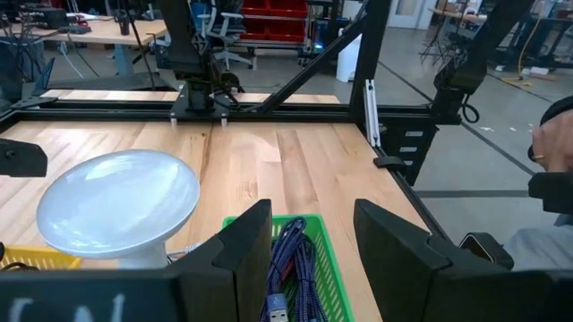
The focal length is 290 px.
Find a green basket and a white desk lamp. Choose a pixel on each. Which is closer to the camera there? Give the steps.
Green basket: pixel (333, 296), depth ≈ 27.3 cm
White desk lamp: pixel (118, 204), depth ≈ 18.1 cm
Depths: 18.1 < 27.3
Closer: white desk lamp
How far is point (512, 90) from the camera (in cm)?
405.7
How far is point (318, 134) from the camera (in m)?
0.642
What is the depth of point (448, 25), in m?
4.595
